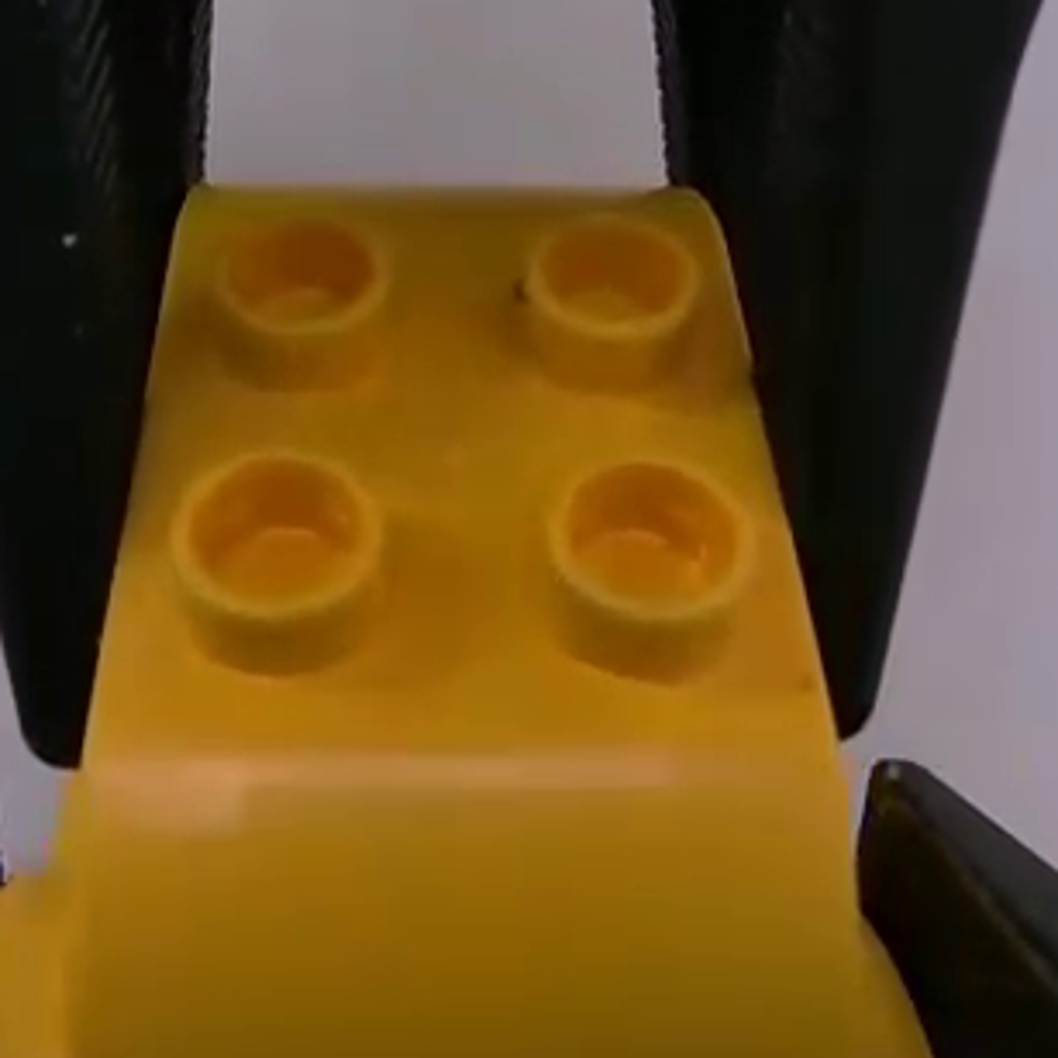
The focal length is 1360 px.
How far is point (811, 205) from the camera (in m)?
0.066
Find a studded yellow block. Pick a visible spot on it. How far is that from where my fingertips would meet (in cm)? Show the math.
Where the fingertips would meet: at (420, 849), depth ≈ 9.5 cm
Studded yellow block: at (456, 839), depth ≈ 5.6 cm
Ahead = object depth - fingertip depth = 5.6 - 9.5 = -3.9 cm
Right of the fingertips ≈ 0.1 cm
Down from the fingertips ≈ -1.5 cm
Straight-line distance = √(ahead² + right² + down²) = √((-3.9)² + 0.1² + (-1.5)²) = 4.2 cm
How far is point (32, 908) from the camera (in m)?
0.076
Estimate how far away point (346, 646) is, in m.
0.061
